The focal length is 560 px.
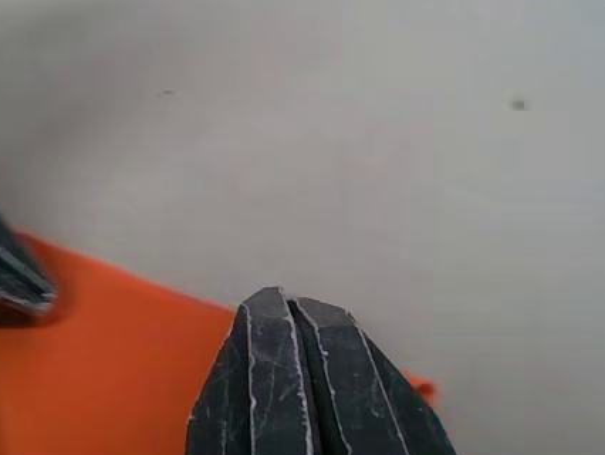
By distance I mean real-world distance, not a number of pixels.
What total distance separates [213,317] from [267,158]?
1.54 inches

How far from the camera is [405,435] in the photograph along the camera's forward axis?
63 millimetres

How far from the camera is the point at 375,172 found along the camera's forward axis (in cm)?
12.4

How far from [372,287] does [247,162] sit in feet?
0.127

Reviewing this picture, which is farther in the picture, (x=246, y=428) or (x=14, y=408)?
(x=14, y=408)

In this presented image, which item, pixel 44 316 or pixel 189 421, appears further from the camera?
pixel 44 316

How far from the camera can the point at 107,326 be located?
10.1cm

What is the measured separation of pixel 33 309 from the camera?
92mm

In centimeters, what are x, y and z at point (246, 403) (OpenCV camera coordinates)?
(-0.7, 2.1, 6.5)

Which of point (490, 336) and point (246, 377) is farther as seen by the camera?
point (490, 336)

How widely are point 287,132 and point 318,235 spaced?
0.027 meters

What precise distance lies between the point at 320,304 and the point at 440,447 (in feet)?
0.097

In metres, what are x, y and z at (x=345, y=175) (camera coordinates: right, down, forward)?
(0.009, -0.011, 0.123)

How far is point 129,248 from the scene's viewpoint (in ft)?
0.359

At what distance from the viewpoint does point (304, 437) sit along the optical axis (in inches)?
2.39

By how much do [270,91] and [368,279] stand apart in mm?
52

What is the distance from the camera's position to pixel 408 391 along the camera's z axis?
70 millimetres

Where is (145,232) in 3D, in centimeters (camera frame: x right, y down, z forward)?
(-3.2, 0.1, 11.2)

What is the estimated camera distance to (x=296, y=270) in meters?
0.111

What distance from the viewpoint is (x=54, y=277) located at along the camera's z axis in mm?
104

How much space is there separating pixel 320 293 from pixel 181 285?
27 mm
